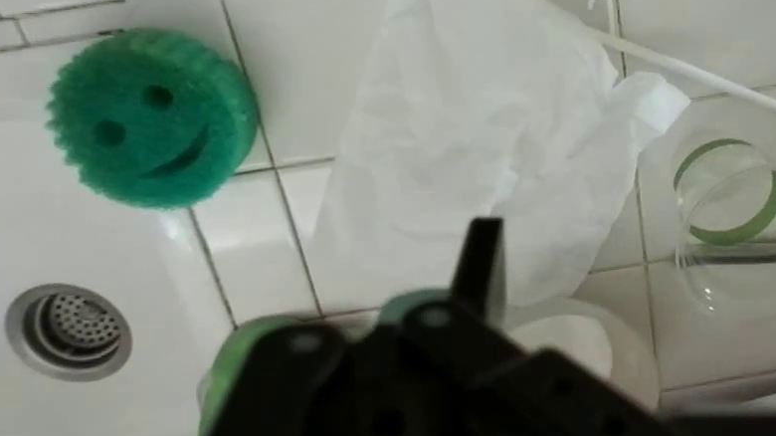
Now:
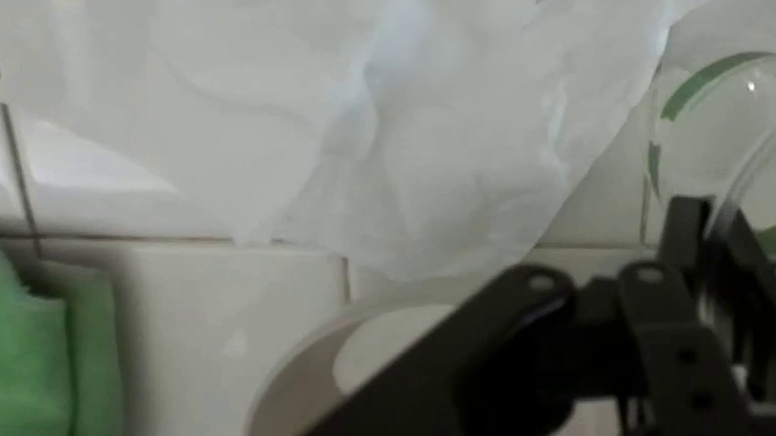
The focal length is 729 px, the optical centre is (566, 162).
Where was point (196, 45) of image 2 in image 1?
[401, 210]
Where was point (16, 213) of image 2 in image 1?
[312, 307]
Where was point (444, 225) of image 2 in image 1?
[537, 273]
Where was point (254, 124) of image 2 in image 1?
[433, 242]
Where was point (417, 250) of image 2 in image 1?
[525, 289]
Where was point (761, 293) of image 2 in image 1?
on the gripper
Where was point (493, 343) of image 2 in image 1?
on the gripper
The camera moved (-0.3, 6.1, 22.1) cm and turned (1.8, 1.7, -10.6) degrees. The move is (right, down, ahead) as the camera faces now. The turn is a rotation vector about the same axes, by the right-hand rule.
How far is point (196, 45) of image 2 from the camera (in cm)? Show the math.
Match in image 1: (401, 210)
Lens distortion: small
With the camera's turn undone = (401, 210) rotated by (-1.8, -1.7, 10.6) degrees = (370, 200)
Disparity in x = 370 - 196 = 174 px
Pixels from centre = 370 - 566 = -196 px
Depth = (focal length · move right - pixels from centre · move ahead) / disparity = (729 · (-0.3) - (-196) · 22.1) / 174 = (-218.7 - (-4331.6)) / 174 = 4112.9 / 174 = 23.6 cm
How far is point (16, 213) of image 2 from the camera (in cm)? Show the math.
Match in image 1: (312, 307)
Lens distortion: small
With the camera's turn undone = (312, 307) rotated by (-1.8, -1.7, 10.6) degrees = (261, 280)
Disparity in x = 261 - 16 = 245 px
Pixels from centre = 261 - 566 = -305 px
Depth = (focal length · move right - pixels from centre · move ahead) / disparity = (729 · (-0.3) - (-305) · 22.1) / 245 = (-218.7 - (-6740.5)) / 245 = 6521.8 / 245 = 26.6 cm
